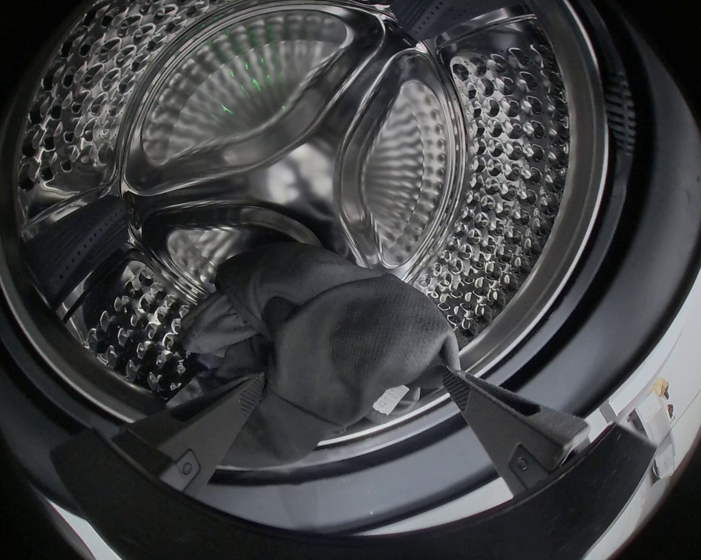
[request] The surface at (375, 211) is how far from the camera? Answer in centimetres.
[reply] 25.3 centimetres or so.
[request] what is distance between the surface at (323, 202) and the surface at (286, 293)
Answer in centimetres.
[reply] approx 14.2 centimetres
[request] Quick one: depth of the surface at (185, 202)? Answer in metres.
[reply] That's 0.178 metres.
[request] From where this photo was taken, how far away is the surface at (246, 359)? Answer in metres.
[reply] 0.119 metres from the camera.
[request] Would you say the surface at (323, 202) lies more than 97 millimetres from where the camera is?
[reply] Yes.
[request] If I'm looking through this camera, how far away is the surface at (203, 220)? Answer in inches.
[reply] Around 7.8 inches.
